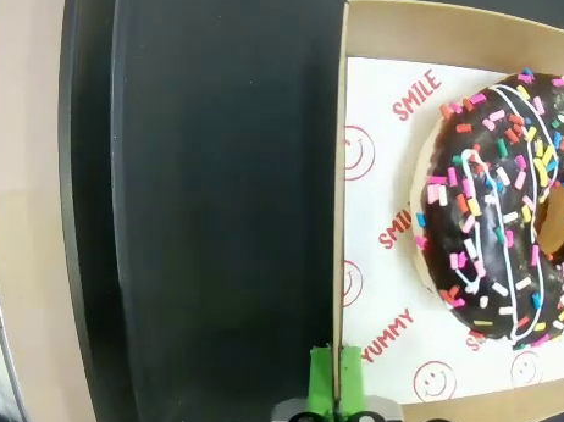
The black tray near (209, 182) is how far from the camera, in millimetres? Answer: 148 millimetres.
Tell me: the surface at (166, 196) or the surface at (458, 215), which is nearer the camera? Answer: The surface at (458, 215).
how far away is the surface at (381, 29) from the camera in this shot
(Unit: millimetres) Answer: 113 millimetres.
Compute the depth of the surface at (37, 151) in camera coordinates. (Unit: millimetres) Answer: 136 millimetres.
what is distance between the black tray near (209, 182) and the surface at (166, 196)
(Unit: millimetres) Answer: 16 millimetres.
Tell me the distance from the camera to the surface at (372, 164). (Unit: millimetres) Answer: 132 millimetres.
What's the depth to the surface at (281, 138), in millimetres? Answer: 148 millimetres.
